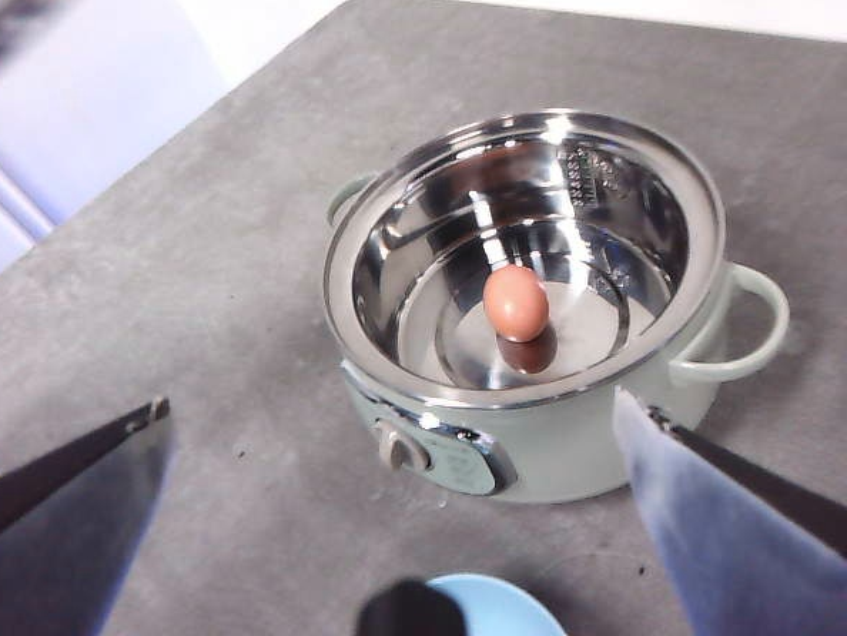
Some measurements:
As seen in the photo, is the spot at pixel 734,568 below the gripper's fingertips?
Yes
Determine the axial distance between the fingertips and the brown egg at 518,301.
26.4cm
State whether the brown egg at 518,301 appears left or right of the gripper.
Right
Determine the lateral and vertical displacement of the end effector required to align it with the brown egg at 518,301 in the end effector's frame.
7.5cm right, 8.2cm down
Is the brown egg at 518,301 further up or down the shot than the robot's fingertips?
Up
